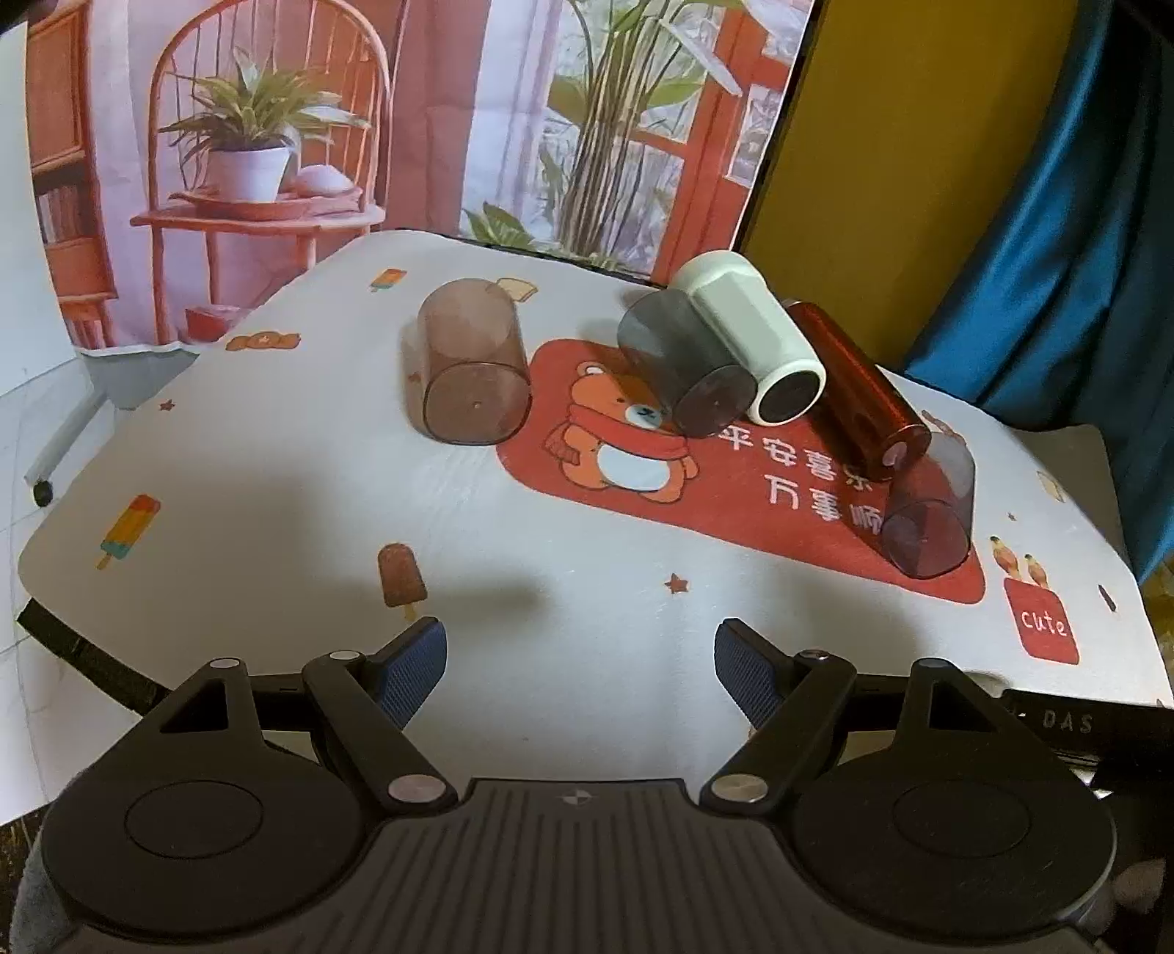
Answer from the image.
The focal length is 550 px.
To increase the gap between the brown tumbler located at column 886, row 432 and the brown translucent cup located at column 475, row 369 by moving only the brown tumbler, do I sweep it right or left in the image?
right

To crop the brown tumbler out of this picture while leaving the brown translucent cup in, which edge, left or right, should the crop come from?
right

